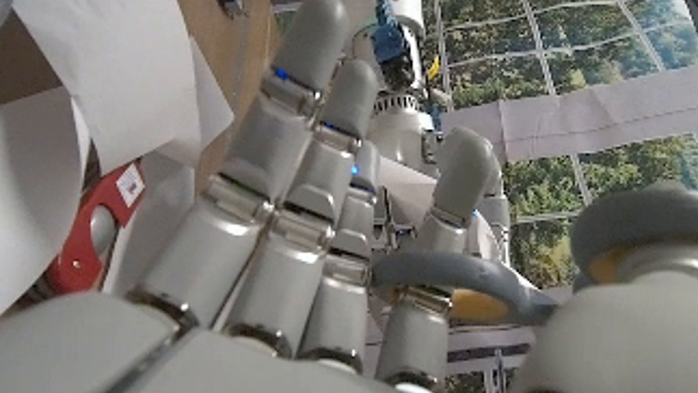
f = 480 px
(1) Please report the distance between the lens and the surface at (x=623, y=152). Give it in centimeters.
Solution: Roughly 77.5 centimeters
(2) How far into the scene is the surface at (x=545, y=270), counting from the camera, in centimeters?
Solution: Roughly 68.8 centimeters
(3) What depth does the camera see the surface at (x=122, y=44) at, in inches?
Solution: Roughly 11.5 inches
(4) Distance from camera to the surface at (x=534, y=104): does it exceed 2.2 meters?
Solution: No
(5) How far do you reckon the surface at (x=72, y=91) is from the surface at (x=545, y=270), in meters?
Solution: Roughly 0.622 meters
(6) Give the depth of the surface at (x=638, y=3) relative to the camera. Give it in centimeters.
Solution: Roughly 100.0 centimeters
